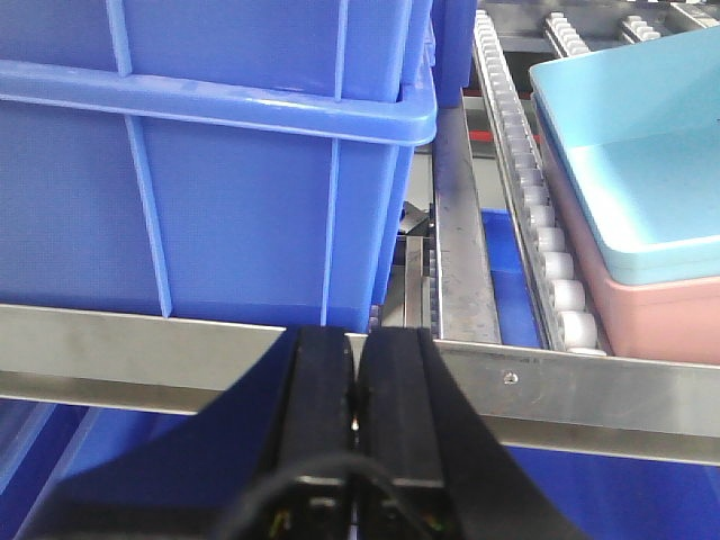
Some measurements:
> How far away does the blue box seen at <641, 169> sit from the point where this was shot? Measure in centimetres. Roughly is fine.
52 cm
> what depth is the spot at pixel <60, 231> at
Measure in centimetres. Roughly is fine.
32 cm
> In this image, which is closer: the spot at pixel <407, 397> or the spot at pixel <677, 231>?
the spot at pixel <407, 397>
> Would the spot at pixel <351, 305> be more than 17 cm from the camera in this shot? Reply YES or NO.
YES
> For this image, is the spot at pixel <375, 164> less than 70 cm away from the camera? Reply YES or NO.
YES
